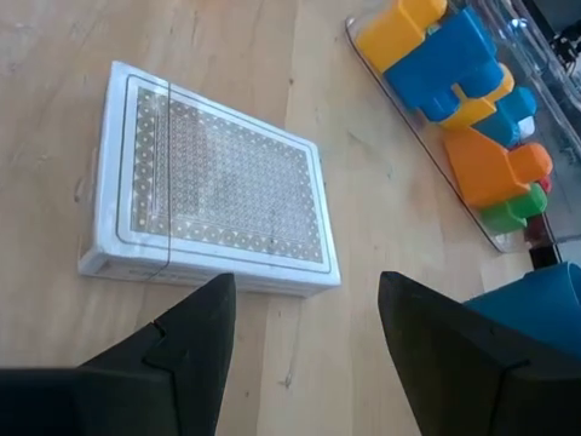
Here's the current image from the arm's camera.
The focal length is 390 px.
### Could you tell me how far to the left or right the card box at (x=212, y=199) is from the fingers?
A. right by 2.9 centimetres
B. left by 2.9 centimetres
B.

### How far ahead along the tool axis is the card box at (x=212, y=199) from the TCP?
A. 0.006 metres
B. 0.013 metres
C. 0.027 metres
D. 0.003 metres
C.

